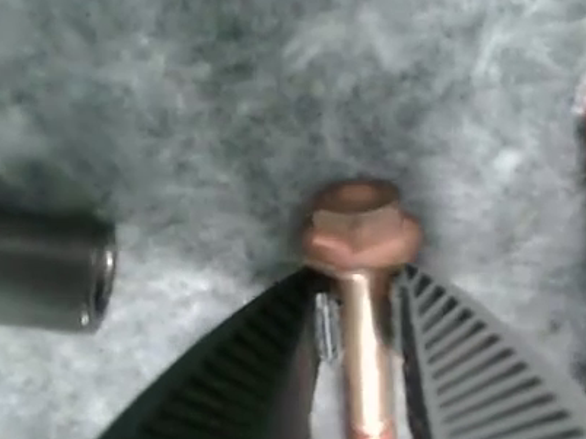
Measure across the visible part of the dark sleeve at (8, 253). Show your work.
Physical size ~ 2.0 cm
Endpoints: (1, 324), (13, 208)
Size in pixels = sqrt((13 - 1)**2 + (324 - 208)**2) = 117 px
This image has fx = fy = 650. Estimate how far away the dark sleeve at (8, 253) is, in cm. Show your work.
Distance from the camera = focal length * physical size / size in pixels = 650 * 2.0 / 117 = 11.1 cm
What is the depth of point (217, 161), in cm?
11.6
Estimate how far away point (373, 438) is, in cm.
12.5
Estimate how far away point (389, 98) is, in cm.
11.3
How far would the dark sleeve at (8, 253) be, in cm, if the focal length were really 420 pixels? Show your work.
Distance from the camera = focal length * physical size / size in pixels = 420 * 2.0 / 117 = 7.2 cm
